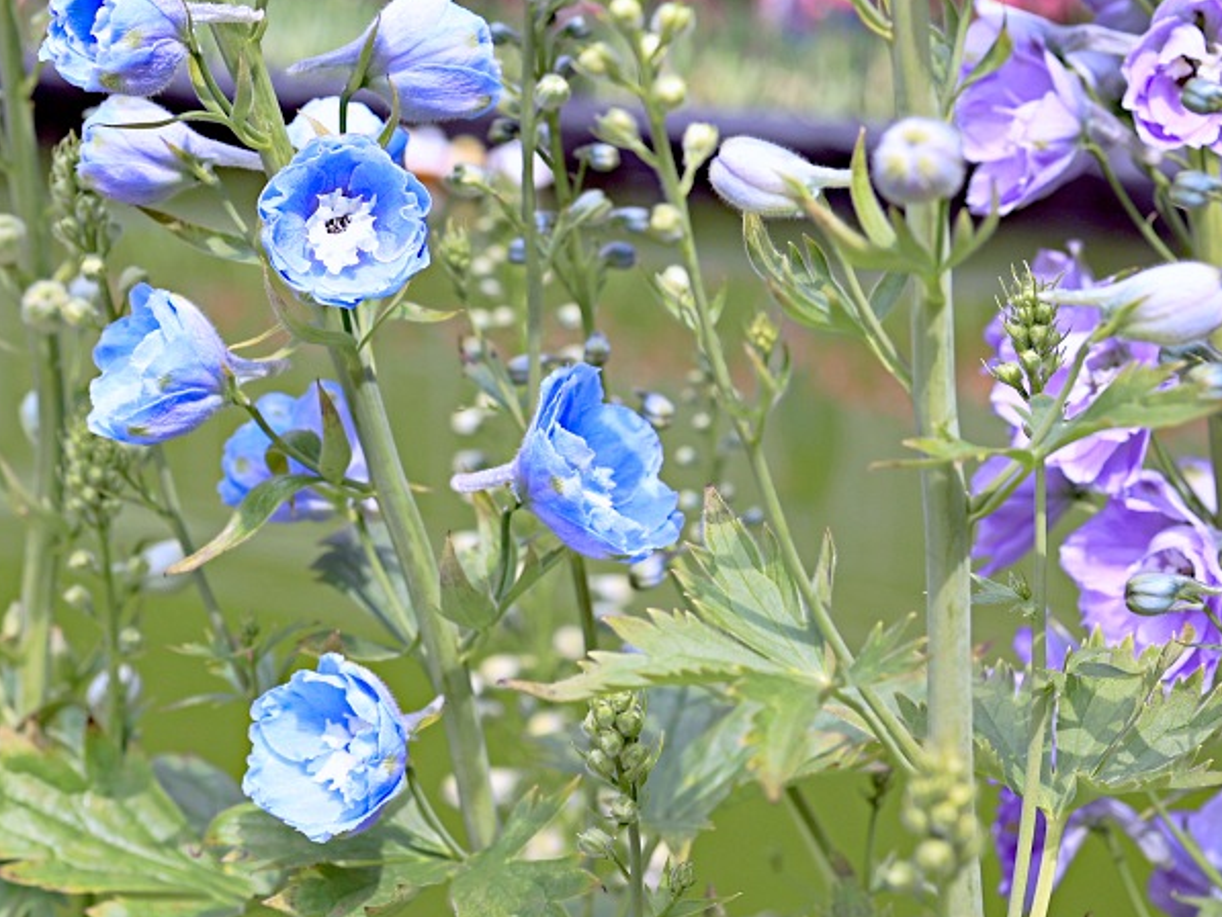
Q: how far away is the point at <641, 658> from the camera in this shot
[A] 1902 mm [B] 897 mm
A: B
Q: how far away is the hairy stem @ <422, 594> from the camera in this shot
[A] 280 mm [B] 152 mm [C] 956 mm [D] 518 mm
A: C
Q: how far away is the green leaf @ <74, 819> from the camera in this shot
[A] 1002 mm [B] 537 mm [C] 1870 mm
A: A
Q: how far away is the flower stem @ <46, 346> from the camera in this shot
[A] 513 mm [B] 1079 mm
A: B
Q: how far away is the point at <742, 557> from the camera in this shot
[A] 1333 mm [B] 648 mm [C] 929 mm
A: C
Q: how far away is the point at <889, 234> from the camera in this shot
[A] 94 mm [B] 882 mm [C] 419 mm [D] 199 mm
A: B
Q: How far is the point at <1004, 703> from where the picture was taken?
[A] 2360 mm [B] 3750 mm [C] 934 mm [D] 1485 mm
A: C
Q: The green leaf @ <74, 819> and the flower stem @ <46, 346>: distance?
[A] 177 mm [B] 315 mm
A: A
